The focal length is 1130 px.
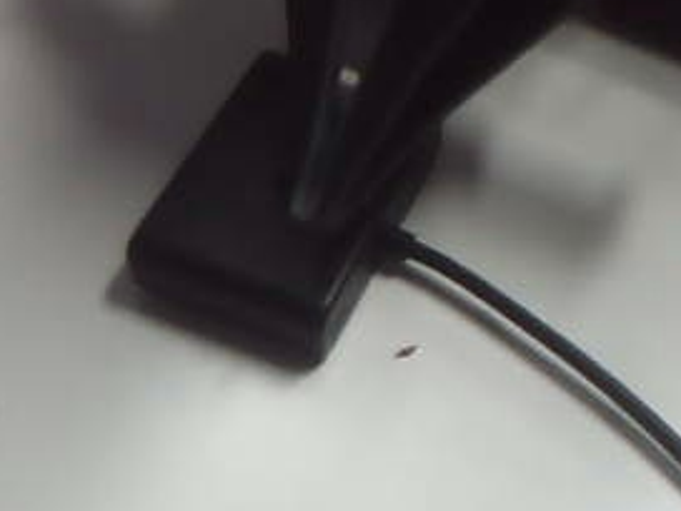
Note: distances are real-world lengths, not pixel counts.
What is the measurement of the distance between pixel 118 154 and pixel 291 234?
6.1cm

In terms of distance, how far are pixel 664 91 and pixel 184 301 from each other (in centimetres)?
14.6

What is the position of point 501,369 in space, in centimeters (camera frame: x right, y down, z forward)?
(3.8, 2.7, 26.7)

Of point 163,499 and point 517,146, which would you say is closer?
point 163,499

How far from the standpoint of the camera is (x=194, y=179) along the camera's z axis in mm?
274

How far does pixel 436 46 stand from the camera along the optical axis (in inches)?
9.04

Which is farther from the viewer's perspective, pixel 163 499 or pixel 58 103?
pixel 58 103

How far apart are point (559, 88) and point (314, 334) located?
0.357ft

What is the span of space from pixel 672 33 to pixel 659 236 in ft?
0.225

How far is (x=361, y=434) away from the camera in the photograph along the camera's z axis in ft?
0.849

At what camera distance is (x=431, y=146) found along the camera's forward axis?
0.291 m

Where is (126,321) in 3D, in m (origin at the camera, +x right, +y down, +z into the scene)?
(-0.050, 0.016, 0.276)

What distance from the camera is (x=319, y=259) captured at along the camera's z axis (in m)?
0.261

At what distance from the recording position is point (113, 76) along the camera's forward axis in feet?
1.036

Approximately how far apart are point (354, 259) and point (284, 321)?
0.022m

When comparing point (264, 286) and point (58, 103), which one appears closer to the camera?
point (264, 286)

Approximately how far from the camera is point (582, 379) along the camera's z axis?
265mm

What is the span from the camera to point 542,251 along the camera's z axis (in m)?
0.285

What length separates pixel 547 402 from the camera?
0.860ft

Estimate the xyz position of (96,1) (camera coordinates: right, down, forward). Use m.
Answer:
(-0.065, -0.068, 0.331)

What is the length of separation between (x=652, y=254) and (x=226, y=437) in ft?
0.381
